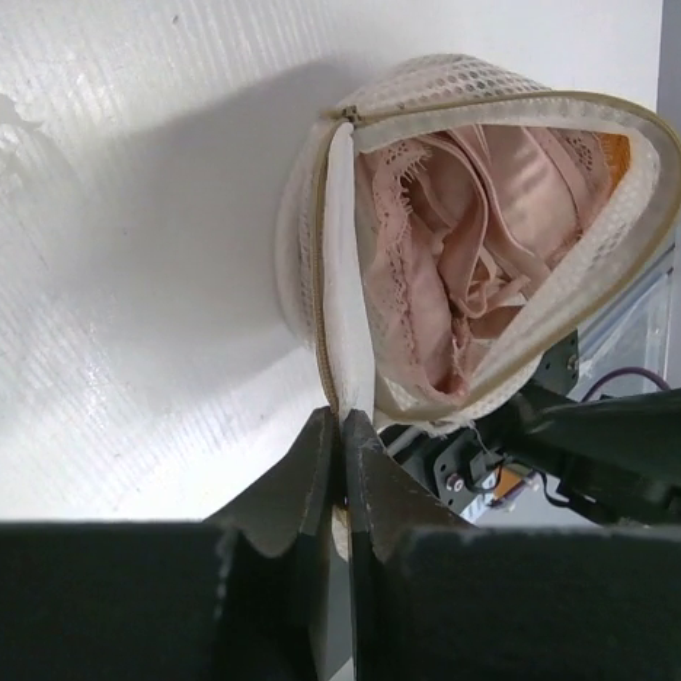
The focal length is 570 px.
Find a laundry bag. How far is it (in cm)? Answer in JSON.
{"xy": [469, 205], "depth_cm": 22.4}
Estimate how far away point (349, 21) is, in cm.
27.0
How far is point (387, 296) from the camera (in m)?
0.214
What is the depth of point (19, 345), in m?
0.219
